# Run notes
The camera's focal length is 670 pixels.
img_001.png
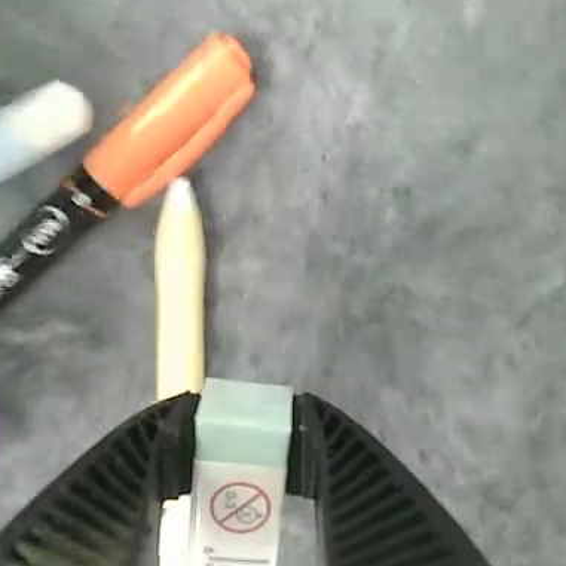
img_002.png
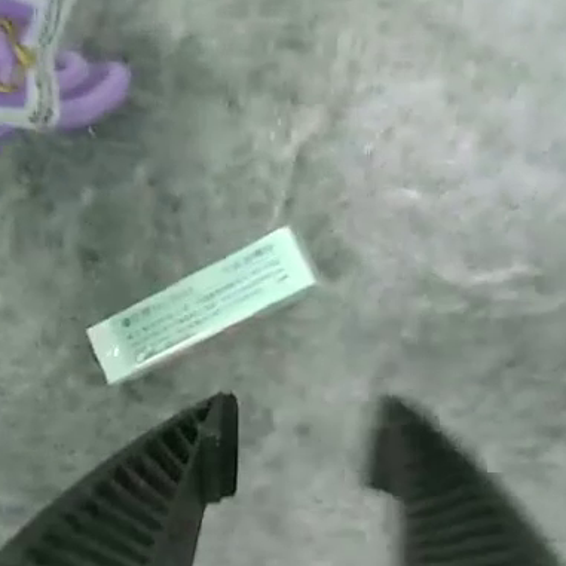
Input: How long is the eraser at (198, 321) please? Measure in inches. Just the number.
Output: 2.5
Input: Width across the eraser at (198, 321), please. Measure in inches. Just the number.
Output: 0.7
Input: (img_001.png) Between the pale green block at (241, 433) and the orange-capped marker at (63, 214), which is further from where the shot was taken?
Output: orange-capped marker
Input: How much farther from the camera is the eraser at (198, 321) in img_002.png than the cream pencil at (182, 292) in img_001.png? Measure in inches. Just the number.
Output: 1.1
